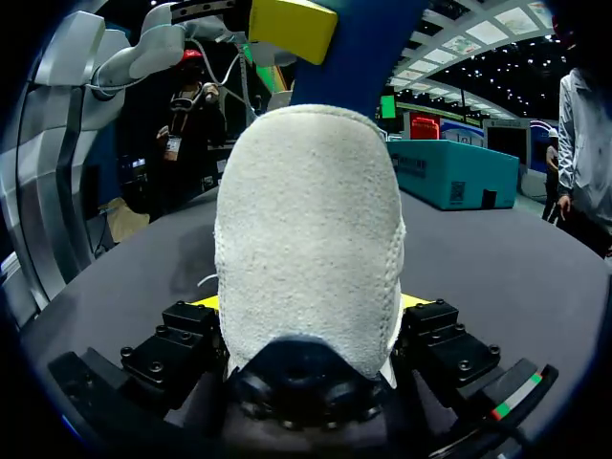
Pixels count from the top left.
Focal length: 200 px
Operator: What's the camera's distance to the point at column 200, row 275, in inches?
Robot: 7.2
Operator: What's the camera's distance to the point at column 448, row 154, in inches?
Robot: 12.0
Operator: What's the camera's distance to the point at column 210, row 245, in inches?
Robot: 9.9
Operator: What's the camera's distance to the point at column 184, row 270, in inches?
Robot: 7.5
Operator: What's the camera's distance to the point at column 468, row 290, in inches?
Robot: 5.3
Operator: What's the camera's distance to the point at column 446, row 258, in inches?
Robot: 7.5
